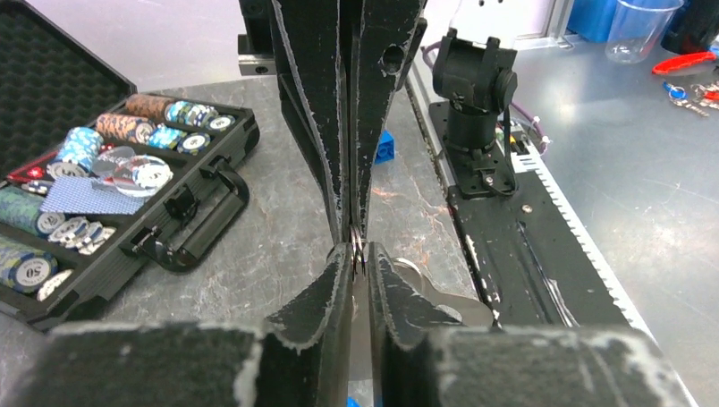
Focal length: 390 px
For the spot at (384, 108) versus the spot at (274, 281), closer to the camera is the spot at (384, 108).
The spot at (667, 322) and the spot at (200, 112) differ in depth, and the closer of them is the spot at (667, 322).
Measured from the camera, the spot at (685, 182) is 44.5 cm away.
